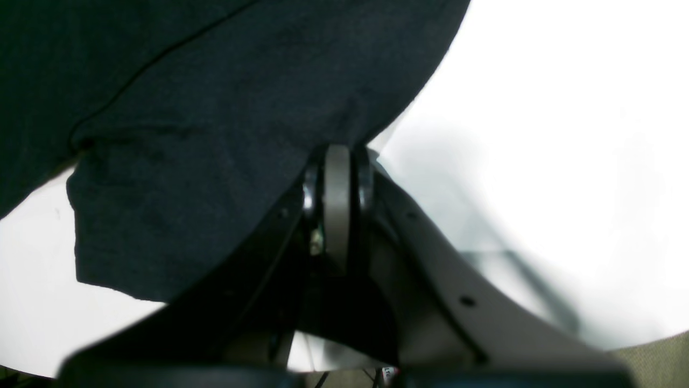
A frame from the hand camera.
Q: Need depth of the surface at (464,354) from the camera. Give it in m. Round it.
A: The surface at (464,354) sits about 0.05 m away.
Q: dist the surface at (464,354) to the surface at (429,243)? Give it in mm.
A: About 27 mm, straight-line.
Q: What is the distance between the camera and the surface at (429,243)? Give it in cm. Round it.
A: It's roughly 7 cm from the lens.
